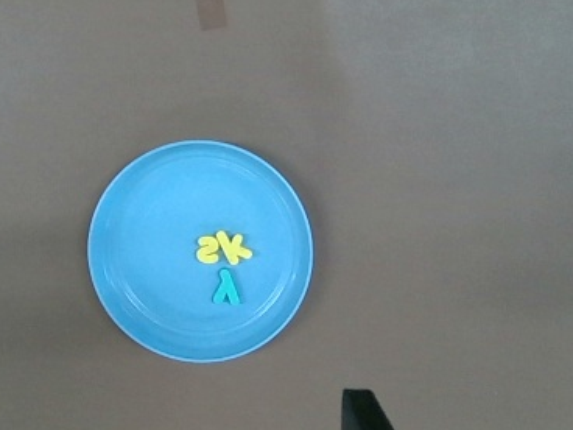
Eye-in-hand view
(1) how far ahead of the gripper tips is the blue plate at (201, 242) along its axis
Use m.
Solution: 0.378m.
(2) left/right distance from the fingertips to the blue plate
Use m.
Solution: 0.007m right.
